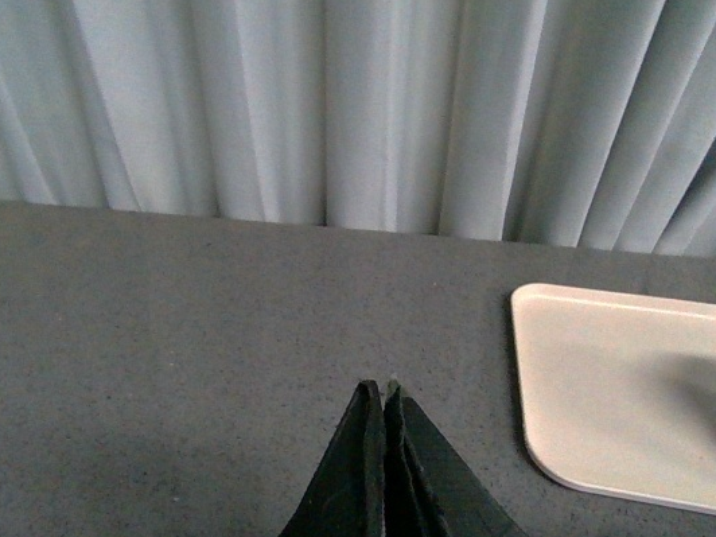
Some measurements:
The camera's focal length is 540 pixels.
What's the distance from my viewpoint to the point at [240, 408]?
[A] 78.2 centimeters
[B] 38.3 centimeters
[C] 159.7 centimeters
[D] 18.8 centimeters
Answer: B
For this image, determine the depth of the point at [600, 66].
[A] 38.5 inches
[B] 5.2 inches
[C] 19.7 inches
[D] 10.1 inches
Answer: C
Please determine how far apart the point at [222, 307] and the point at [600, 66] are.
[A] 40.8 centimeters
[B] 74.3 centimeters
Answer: A
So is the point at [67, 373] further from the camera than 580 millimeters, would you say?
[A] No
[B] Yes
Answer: A
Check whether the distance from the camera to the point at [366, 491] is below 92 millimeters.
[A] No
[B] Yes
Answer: B
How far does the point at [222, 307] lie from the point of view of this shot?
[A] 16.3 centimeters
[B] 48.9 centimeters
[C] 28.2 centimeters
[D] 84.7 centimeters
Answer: B
